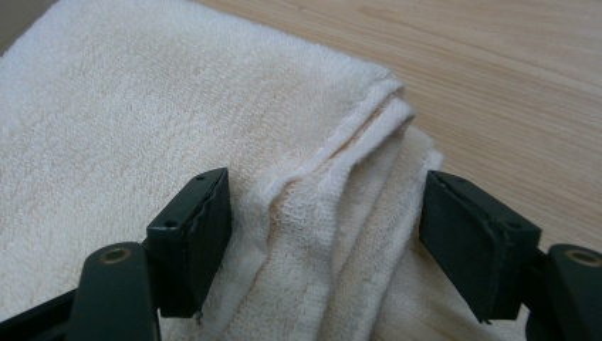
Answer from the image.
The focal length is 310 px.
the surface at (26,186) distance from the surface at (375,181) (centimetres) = 11.0
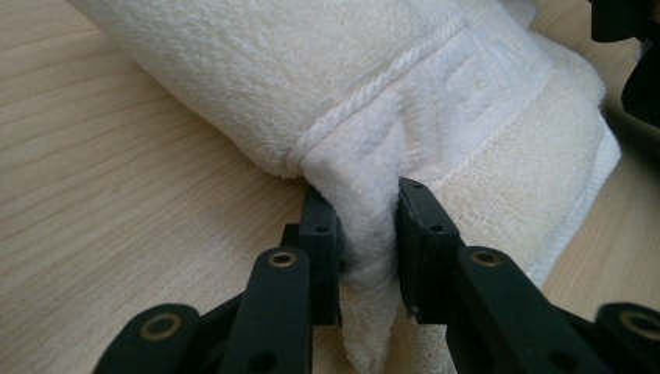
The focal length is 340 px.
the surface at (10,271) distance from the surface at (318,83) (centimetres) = 10.1
